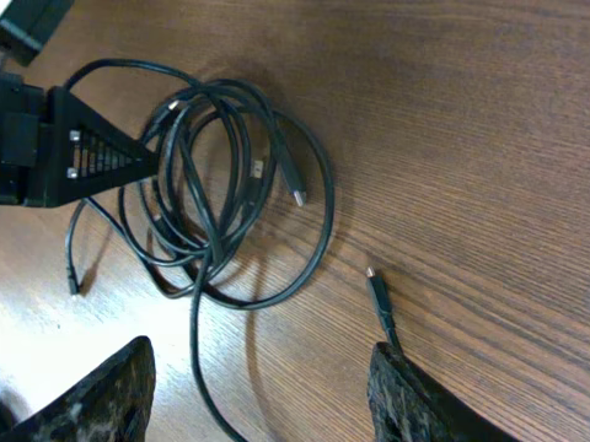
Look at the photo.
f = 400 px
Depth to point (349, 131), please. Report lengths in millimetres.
About 256 millimetres from the camera.

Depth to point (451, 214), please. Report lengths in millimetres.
About 220 millimetres from the camera.

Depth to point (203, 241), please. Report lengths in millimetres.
About 308 millimetres from the camera.

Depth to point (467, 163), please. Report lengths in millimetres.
About 219 millimetres from the camera.

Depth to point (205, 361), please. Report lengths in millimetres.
About 294 millimetres from the camera.

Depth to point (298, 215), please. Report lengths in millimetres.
About 268 millimetres from the camera.

